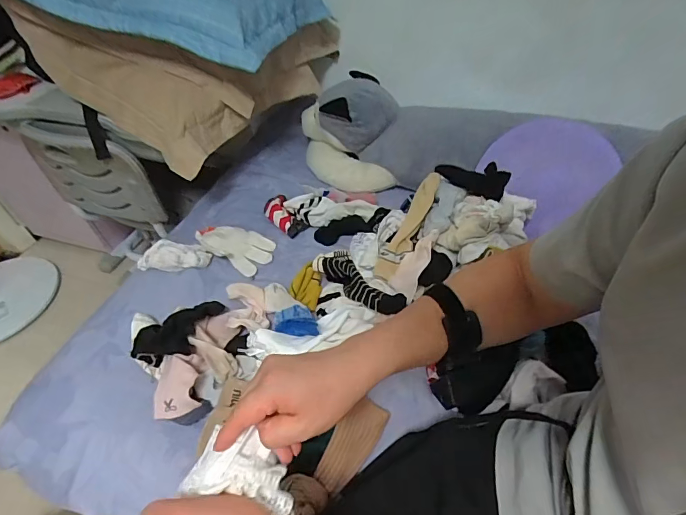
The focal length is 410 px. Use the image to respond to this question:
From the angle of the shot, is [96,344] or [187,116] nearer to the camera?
[96,344]

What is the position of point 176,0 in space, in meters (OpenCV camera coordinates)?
(-0.276, -0.424, 0.672)

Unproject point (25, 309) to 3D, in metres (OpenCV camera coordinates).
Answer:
(-1.074, 0.177, 1.378)

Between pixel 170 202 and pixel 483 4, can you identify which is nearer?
pixel 483 4

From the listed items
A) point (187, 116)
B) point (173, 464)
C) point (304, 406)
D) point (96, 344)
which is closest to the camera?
point (304, 406)

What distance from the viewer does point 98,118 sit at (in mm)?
906

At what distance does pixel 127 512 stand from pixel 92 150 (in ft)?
2.36

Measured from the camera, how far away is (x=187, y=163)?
0.76m

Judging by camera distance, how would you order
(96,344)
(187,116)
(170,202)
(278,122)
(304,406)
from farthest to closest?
(170,202), (278,122), (187,116), (96,344), (304,406)

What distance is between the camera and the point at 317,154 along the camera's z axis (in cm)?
95.2

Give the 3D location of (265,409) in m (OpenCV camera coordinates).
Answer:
(-0.062, 0.122, 0.327)

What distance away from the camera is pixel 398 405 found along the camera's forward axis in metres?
0.57

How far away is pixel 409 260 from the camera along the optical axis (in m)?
0.68

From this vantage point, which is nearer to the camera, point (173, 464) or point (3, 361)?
point (173, 464)

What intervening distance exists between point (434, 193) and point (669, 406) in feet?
1.77

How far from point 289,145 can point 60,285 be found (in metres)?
1.04

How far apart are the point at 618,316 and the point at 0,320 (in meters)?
1.70

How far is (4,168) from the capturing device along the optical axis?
1.28 meters

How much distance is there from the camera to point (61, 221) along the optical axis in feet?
4.80

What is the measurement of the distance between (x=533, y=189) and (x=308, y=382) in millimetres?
624

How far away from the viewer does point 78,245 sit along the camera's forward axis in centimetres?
155.6

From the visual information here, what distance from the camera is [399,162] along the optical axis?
888mm

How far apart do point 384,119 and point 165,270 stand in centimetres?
53.8
